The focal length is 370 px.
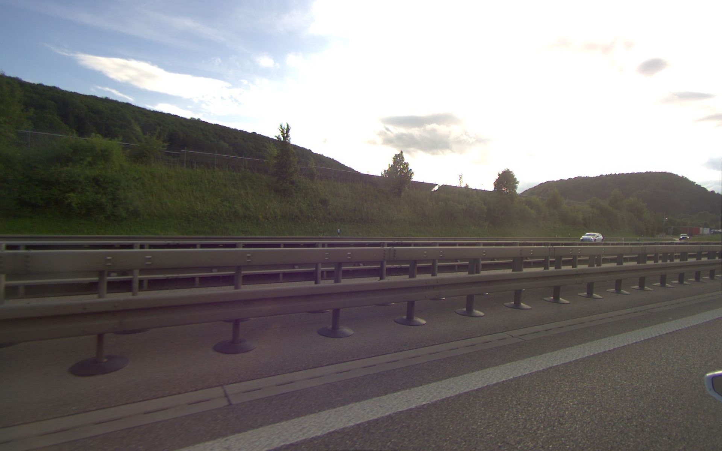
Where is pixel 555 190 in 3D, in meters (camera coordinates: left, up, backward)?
(-35.30, 6.64, -68.31)

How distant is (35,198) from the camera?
21403 mm

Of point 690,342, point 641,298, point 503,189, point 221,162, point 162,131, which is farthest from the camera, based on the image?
point 503,189

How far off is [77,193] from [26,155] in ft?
12.6

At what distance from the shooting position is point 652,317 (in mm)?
6479

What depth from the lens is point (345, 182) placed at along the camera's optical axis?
136 ft

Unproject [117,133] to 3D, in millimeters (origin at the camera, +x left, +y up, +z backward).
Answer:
(16590, 6118, -24917)

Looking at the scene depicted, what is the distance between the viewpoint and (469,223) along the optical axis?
4702 cm

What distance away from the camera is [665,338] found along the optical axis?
525cm

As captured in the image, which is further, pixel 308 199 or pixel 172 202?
pixel 308 199

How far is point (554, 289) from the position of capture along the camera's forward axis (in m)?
7.88

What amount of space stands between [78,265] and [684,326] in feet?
27.2

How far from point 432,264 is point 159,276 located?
16.3 feet

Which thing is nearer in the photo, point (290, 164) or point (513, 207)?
point (290, 164)

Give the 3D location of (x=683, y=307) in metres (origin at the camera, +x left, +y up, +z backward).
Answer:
(-6.27, -1.49, -7.26)

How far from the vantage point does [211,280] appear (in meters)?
5.53

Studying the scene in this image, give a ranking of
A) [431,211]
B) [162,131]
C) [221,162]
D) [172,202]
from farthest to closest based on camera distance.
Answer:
[431,211] > [221,162] > [162,131] > [172,202]

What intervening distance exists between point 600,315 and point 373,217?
1226 inches

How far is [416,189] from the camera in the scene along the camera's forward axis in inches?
1925

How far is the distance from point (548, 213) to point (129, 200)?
6263cm

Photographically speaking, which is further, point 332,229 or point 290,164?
point 290,164

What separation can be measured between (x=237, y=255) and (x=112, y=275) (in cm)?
202

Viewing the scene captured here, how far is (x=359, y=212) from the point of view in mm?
36453
